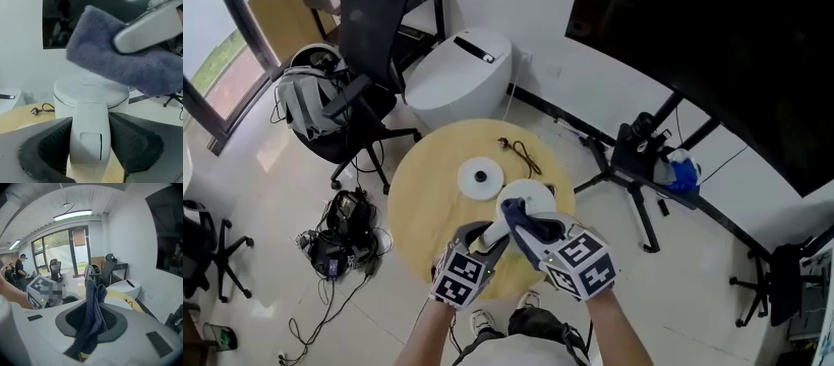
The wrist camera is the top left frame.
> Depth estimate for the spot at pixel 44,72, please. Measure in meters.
Roughly 1.027 meters from the viewpoint.
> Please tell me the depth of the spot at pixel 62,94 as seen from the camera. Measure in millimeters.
The camera is 120 millimeters from the spot at pixel 62,94.
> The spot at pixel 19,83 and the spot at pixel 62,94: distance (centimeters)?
It comes to 119.0 centimeters.
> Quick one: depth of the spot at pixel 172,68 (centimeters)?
It's roughly 8.2 centimeters from the lens.
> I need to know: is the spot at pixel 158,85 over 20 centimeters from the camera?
no
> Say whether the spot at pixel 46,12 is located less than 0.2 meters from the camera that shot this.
no
